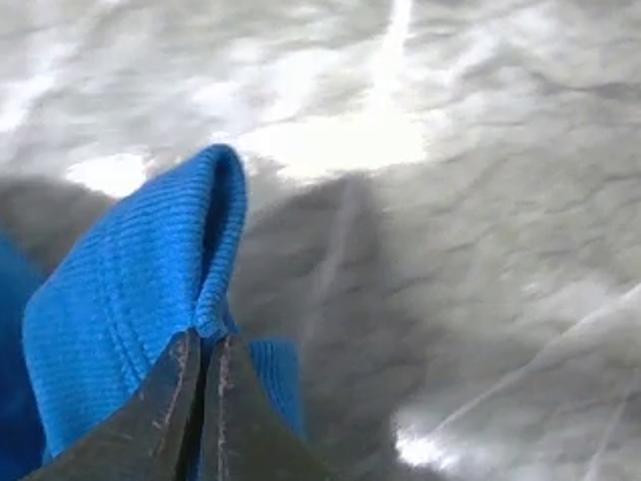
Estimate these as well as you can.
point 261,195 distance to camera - 212 mm
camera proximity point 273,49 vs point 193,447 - point 193,447
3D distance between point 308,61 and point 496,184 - 57 mm
